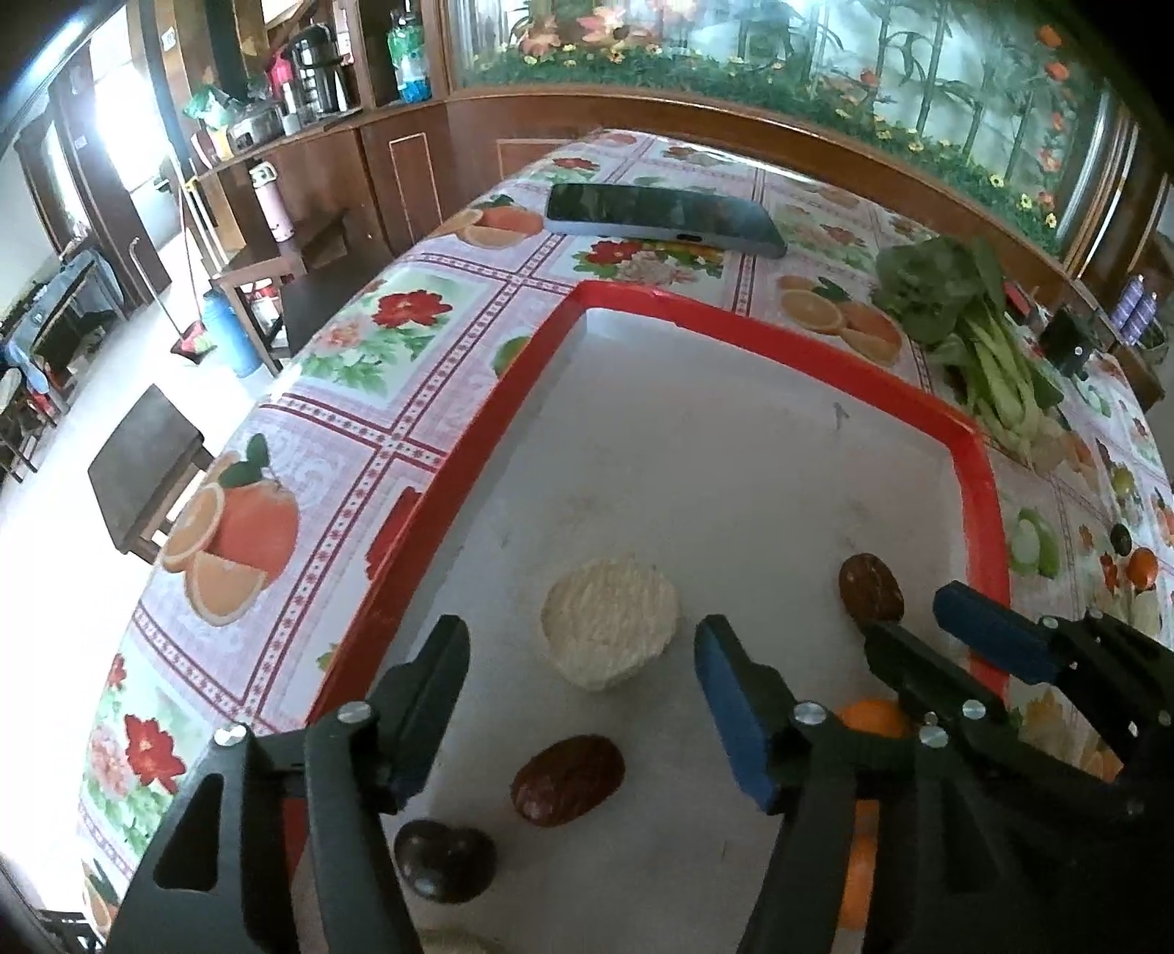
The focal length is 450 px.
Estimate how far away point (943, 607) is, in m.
0.118
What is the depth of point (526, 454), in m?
0.165
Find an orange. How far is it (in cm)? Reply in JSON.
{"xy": [874, 720], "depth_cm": 9.5}
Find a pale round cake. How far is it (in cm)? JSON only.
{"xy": [610, 624], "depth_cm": 10.8}
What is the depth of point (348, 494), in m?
0.154
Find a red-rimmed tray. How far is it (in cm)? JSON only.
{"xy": [470, 470], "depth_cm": 14.3}
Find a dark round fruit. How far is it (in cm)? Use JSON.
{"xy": [445, 859], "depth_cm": 8.3}
